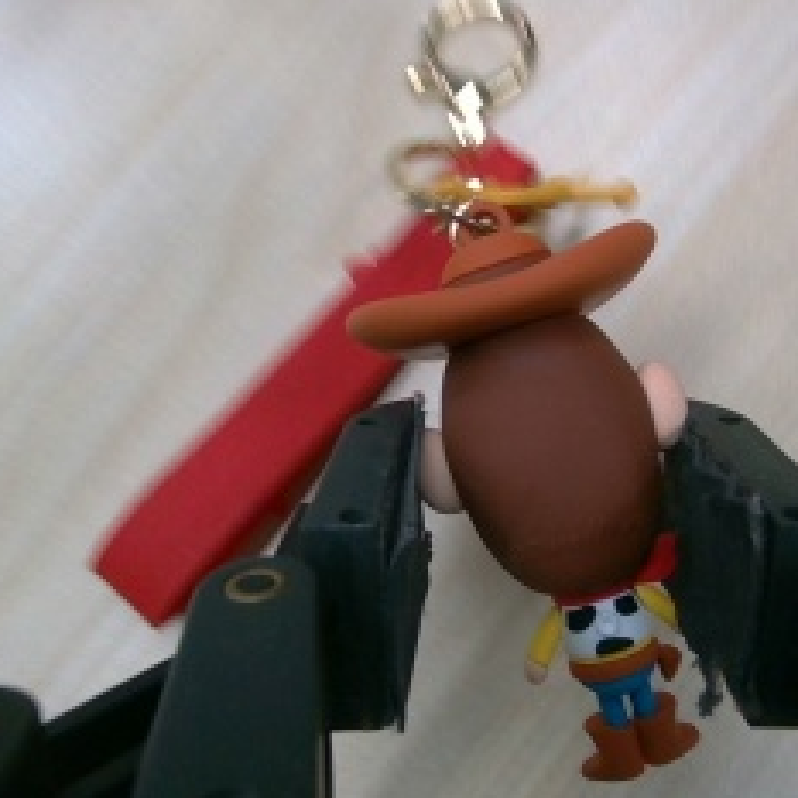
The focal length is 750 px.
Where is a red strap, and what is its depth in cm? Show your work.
Location: (217, 505)
Opposite edges: (131, 599), (451, 248)
Size in the image = sqrt((451 - 131)^2 + (599 - 248)^2) = 475 px
Physical size ≈ 8.1 cm
Distance = focal length * physical size / size in the image = 750 * 8.1 / 475 = 12.8 cm
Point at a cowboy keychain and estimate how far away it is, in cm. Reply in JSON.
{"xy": [501, 477], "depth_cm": 7.6}
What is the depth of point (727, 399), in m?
0.133
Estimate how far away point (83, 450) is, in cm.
13.8
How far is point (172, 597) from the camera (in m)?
0.122
